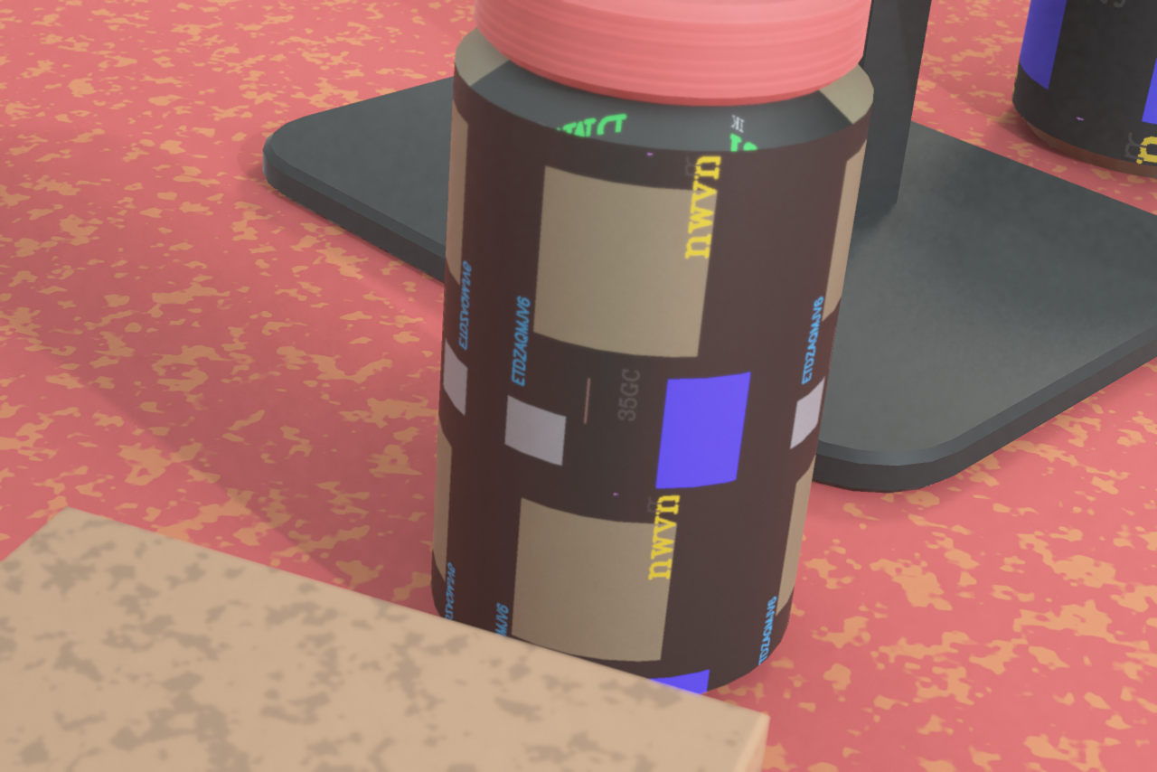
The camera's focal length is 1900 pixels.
camera to point column 827, row 133 distance pls
Measure in mm. Return JSON. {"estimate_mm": 279}
Point column 1129, row 226: how much farther than point column 45, row 600 (mm)? Return JSON. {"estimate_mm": 294}
Point column 640, row 707 and point column 746, row 75: distance (mm)? Return JSON. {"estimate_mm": 107}
